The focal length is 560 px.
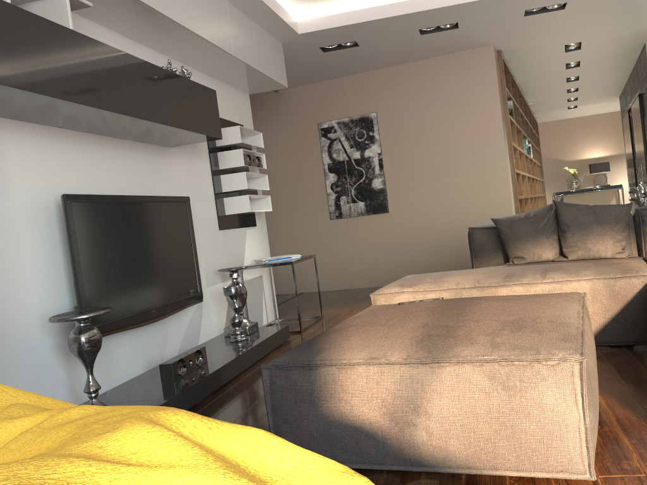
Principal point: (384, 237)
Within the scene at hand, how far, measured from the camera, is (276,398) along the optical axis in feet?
6.12

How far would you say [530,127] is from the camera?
10.2 meters

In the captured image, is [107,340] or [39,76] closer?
[39,76]

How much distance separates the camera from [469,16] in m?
4.97

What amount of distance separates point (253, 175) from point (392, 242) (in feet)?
7.42

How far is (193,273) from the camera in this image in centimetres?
356

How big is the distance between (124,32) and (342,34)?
2170 millimetres

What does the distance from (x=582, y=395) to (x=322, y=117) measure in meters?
5.59

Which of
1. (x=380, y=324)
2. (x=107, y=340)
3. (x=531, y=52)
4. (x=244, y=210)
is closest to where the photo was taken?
(x=380, y=324)

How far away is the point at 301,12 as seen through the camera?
488 cm

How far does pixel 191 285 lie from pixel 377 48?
321cm

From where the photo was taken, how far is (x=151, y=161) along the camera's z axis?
349 cm

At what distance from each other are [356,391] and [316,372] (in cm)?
15

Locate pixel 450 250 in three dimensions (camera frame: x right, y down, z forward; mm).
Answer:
(746, 151, 6263)

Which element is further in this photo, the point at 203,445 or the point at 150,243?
the point at 150,243

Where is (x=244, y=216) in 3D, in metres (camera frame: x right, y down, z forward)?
(-1.19, -0.18, 4.73)

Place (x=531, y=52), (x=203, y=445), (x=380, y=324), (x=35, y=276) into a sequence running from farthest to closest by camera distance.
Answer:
(x=531, y=52) → (x=35, y=276) → (x=380, y=324) → (x=203, y=445)

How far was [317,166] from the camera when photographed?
6726 mm

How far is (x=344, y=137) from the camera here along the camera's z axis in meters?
6.55

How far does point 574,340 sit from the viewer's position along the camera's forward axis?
168 cm

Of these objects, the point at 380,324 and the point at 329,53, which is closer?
the point at 380,324

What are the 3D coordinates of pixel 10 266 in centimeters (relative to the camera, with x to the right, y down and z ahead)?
(-160, 12, 237)

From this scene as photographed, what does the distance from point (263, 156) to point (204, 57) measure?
104cm
